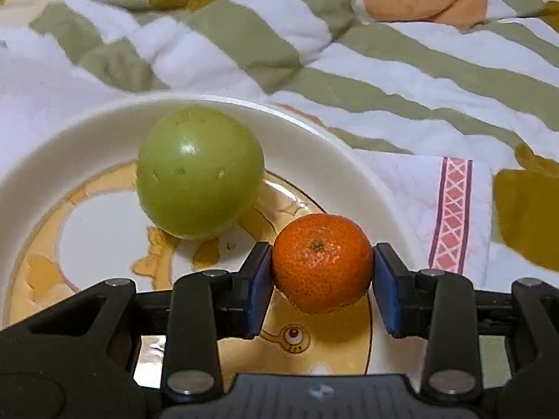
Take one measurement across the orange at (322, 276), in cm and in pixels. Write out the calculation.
Actual size: about 3.1 cm
Edge pixels: (319, 213), (325, 312)
Apparent size = sqrt((325 - 319)^2 + (312 - 213)^2) = 99 px
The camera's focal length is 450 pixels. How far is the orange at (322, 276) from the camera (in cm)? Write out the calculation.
Distance from the camera = focal length * actual size / apparent size = 450 * 3.1 / 99 = 14.1 cm
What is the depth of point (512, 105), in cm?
56.9
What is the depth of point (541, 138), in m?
0.536
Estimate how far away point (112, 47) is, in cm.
49.4
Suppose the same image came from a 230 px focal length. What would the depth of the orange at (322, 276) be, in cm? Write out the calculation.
Distance from the camera = focal length * actual size / apparent size = 230 * 3.1 / 99 = 7.2 cm
